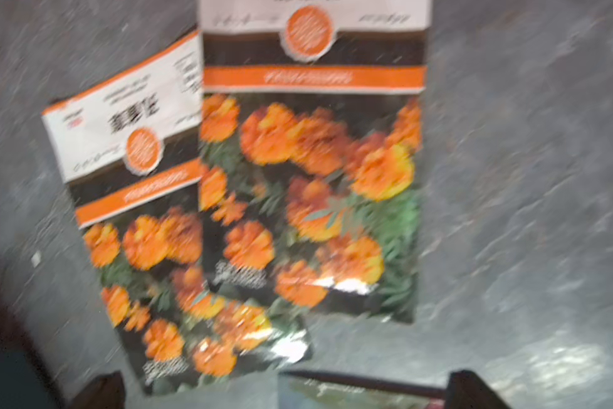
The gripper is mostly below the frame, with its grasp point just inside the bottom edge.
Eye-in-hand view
Right now, the bag at <312, 5> is 16.4 cm from the gripper tips.
